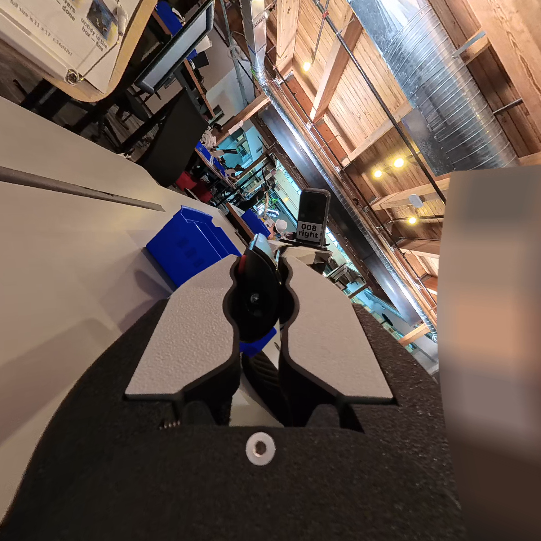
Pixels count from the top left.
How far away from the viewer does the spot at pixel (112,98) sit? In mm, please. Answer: 795mm
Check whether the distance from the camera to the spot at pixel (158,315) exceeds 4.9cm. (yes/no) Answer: yes
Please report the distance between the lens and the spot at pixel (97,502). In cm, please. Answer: 4.1cm
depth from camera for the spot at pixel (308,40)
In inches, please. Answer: 180.0in
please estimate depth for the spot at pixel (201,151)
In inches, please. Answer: 170.3in
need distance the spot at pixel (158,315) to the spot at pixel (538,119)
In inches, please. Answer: 112.6in
